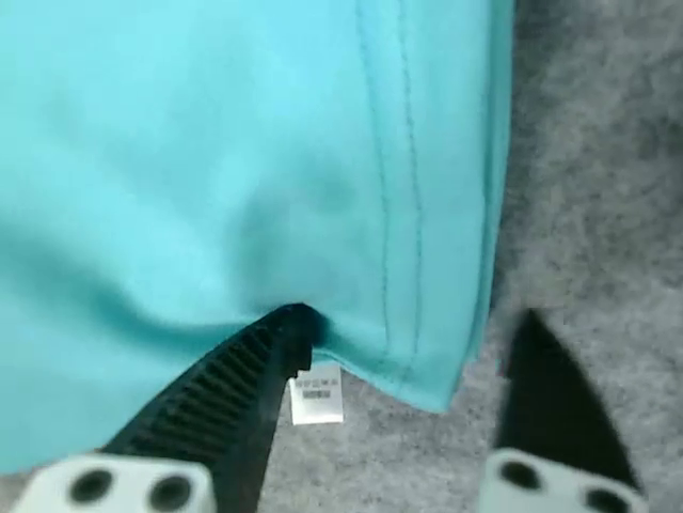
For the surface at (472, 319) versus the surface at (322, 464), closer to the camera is the surface at (472, 319).
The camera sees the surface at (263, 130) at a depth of 103 millimetres.
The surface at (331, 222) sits 109 millimetres from the camera.
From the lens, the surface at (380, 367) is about 120 millimetres away.
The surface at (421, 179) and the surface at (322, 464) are 96 millimetres apart.
